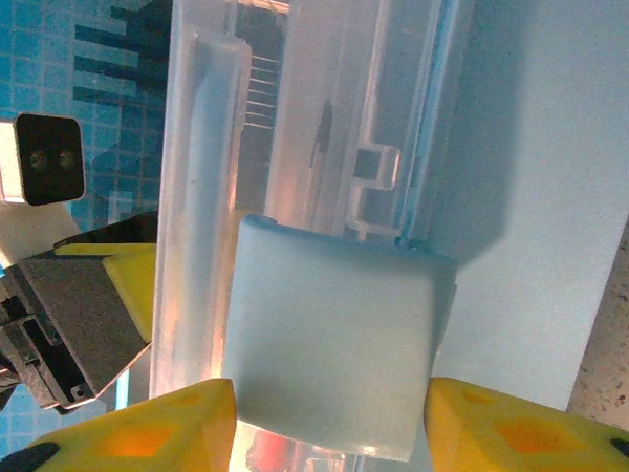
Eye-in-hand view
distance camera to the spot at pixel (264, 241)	3.5 in
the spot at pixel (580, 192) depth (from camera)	4.4 in
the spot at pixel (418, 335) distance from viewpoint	3.3 in
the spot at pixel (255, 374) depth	3.6 in
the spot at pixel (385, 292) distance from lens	3.3 in
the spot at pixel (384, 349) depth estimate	3.4 in
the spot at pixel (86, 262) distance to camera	5.8 in
